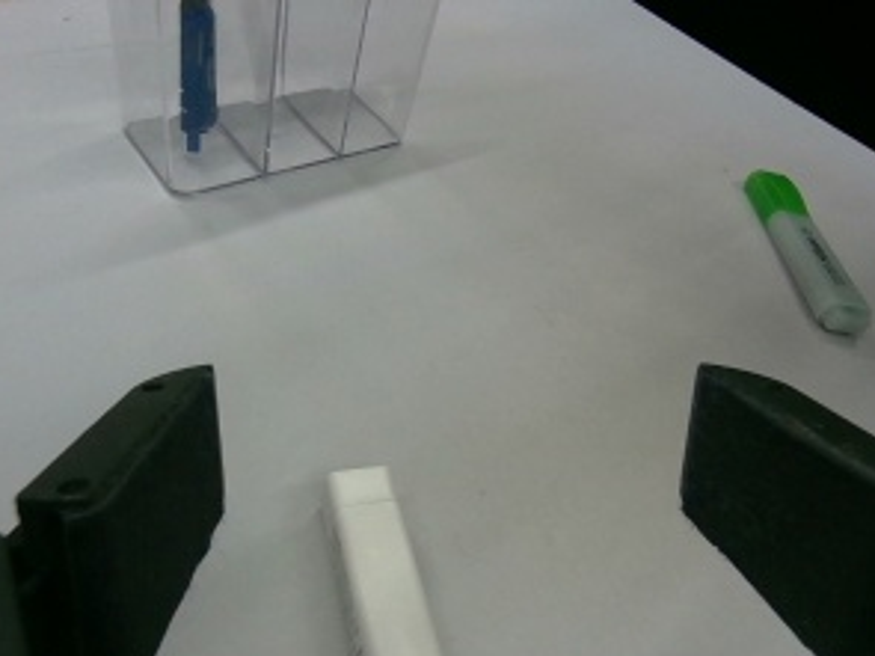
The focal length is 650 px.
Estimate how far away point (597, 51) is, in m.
0.48
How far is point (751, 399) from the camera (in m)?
0.08
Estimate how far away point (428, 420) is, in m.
0.23
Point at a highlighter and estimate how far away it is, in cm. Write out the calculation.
Location: (808, 271)
Opposite edges: (783, 267), (826, 240)
Size in the image = √((826 − 783)² + (267 − 240)²) = 51 px
Physical size ≈ 2.6 cm
Depth = focal length × physical size / size in the image = 650 × 2.6 / 51 = 33.1 cm
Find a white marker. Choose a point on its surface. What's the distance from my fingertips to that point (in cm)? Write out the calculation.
Where the fingertips would meet: pixel (458, 399), depth ≈ 11.4 cm
White marker: pixel (384, 592), depth ≈ 16.8 cm
Ahead = object depth − fingertip depth = 16.8 − 11.4 = 5.4 cm
Right of the fingertips ≈ -1.5 cm
Down from the fingertips ≈ 5.4 cm
Total distance = √(ahead² + right² + down²) = √(5.4² + (-1.5)² + 5.4²) = 7.8 cm
